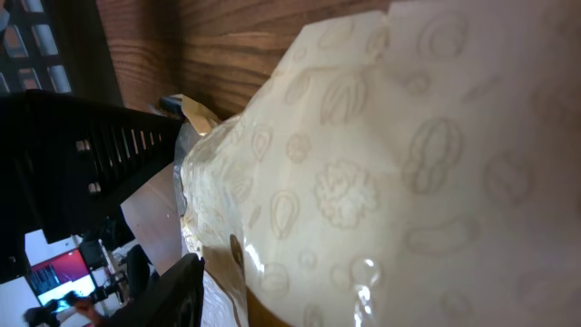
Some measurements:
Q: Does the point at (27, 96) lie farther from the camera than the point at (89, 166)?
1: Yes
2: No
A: 2
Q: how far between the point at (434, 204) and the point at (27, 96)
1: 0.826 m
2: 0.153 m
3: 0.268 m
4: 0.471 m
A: 2
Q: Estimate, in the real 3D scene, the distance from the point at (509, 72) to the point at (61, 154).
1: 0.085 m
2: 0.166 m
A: 2
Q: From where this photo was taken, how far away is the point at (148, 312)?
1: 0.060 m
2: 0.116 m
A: 1
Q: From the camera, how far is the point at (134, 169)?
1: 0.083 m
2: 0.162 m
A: 2
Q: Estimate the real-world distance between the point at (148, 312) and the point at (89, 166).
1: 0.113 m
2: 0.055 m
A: 1
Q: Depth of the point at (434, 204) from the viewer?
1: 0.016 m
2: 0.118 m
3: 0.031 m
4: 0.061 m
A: 4
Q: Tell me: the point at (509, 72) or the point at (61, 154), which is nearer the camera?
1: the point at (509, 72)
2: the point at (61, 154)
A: 1
